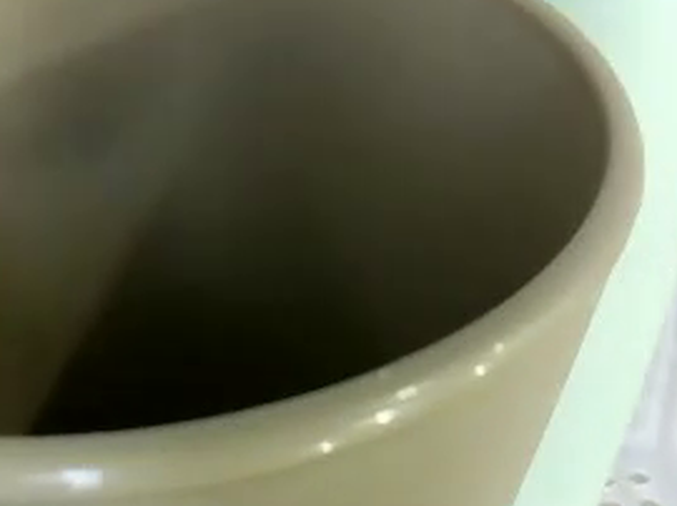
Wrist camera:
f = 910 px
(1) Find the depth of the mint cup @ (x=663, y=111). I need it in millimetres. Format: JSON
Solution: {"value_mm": 143}
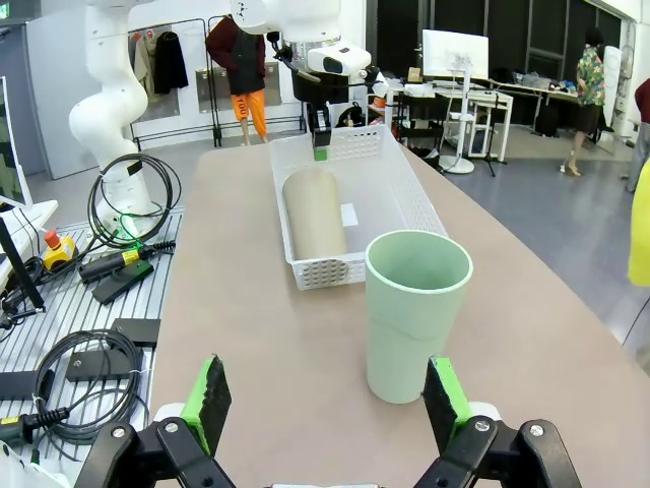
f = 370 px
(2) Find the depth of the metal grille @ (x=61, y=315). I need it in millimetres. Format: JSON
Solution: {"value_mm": 651}
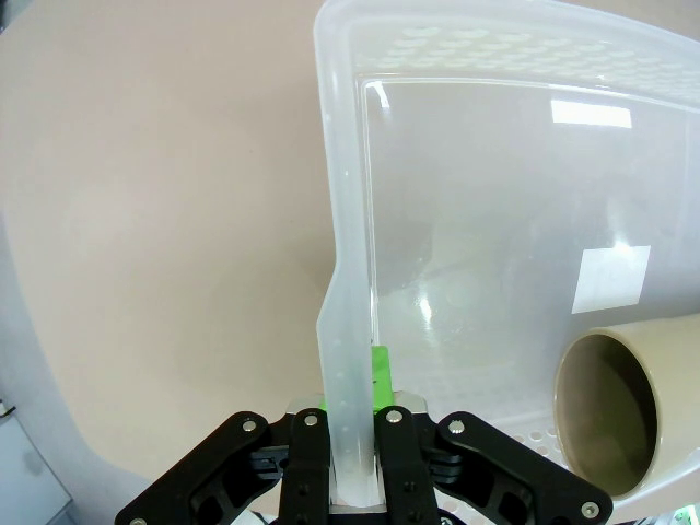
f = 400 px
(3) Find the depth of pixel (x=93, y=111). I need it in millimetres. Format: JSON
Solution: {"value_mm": 269}
